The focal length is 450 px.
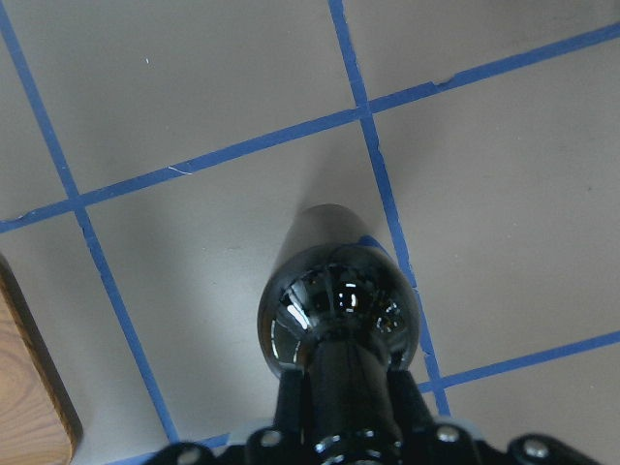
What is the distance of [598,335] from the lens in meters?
0.374

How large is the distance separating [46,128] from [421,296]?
1.079ft

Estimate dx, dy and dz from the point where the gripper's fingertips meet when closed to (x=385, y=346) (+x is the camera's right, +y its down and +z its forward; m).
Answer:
(0.018, -0.011, 0.026)

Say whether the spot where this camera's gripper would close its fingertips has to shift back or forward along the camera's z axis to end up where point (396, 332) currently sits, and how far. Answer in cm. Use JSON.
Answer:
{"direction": "forward", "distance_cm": 3.6}

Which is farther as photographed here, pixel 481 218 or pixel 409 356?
pixel 481 218

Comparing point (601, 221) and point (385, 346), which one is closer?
point (385, 346)

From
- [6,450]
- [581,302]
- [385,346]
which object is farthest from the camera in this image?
[6,450]

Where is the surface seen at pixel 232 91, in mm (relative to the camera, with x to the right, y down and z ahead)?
(-60, -107, 343)

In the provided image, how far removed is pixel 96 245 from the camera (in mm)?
373

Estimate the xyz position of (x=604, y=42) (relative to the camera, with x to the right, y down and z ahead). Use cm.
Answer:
(21.4, -13.9, 32.6)

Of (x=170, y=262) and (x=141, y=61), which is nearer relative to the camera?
(x=141, y=61)

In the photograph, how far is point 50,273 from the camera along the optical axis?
1.244 ft

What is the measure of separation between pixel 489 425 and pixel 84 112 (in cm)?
42.6

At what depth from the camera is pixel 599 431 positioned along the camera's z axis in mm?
392

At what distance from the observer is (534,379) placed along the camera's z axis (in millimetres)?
384

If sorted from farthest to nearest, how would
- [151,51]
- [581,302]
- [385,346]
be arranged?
[581,302], [151,51], [385,346]

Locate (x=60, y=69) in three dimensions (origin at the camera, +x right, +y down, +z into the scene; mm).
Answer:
(-193, -125, 344)

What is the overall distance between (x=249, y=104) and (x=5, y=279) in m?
0.256

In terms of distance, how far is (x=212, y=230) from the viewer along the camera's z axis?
0.366 metres

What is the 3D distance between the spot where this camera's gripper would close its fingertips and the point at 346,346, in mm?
17

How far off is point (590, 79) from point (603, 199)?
9.1cm

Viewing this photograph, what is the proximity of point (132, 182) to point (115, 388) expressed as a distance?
0.186m

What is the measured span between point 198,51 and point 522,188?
269 millimetres

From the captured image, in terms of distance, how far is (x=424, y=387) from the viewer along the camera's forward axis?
38.9cm

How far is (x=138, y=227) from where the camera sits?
14.49 inches

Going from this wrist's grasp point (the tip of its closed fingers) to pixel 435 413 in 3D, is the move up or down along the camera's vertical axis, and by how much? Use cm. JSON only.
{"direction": "down", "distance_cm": 10.0}

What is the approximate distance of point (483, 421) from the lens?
15.50 inches
